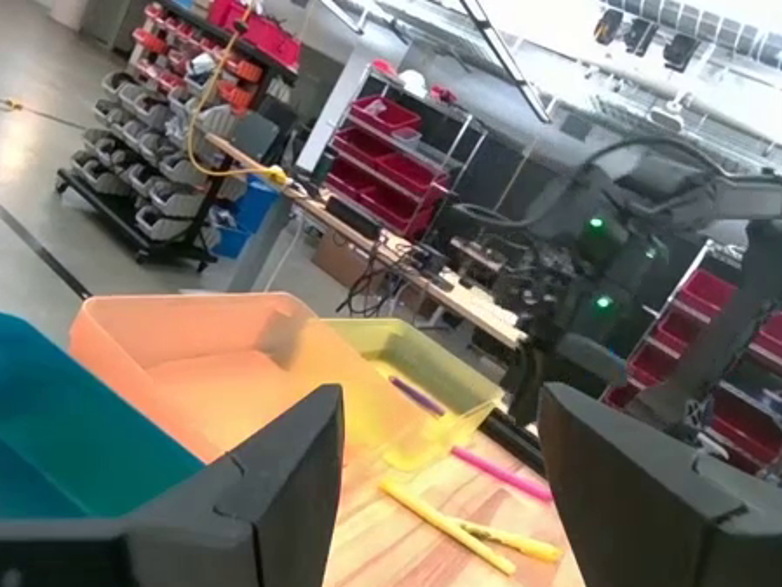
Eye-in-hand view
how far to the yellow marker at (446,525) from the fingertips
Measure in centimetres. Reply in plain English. Approximately 42.0 cm.
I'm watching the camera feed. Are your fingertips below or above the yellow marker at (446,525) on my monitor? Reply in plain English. In the image, the fingertips are above the yellow marker at (446,525).
